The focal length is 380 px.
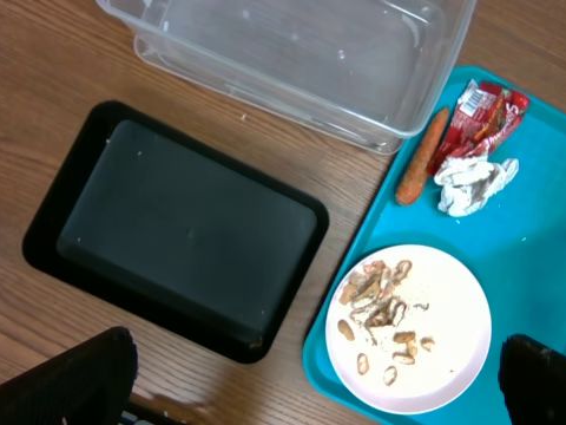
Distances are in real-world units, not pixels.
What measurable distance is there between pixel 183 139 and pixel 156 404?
0.292 meters

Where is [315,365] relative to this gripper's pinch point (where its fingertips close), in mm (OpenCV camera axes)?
(29, 137, 332)

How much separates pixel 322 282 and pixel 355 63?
10.06 inches

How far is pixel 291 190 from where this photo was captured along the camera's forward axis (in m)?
0.435

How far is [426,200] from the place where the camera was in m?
0.431

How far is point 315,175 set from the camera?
1.436ft

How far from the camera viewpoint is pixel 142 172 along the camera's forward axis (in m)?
0.437

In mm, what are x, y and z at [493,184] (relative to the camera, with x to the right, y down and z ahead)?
(222, -29, 385)

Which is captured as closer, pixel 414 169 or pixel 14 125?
pixel 414 169

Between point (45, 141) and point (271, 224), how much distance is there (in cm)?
26.4

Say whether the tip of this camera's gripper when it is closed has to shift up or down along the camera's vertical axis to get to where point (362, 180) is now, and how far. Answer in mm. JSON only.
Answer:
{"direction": "up", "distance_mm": 71}

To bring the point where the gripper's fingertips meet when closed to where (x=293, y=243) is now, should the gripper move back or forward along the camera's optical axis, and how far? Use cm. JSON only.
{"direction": "forward", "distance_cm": 33.8}

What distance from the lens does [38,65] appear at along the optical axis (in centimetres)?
44.6

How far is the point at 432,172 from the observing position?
41.8 cm

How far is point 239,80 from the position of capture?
1.290 feet

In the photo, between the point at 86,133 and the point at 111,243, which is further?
the point at 111,243

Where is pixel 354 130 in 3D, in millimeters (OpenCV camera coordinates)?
(77, -88, 408)

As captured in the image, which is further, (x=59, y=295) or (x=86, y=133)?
(x=59, y=295)

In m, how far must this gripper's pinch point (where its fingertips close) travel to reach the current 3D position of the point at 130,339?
0.046

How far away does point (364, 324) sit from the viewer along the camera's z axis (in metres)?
0.419

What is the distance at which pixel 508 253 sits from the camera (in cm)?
42.7

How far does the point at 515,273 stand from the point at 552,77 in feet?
0.799

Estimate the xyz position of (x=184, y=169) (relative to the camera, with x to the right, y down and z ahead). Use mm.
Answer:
(-108, -48, 436)

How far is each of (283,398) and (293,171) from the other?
25.5 centimetres

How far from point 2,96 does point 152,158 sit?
0.176 m
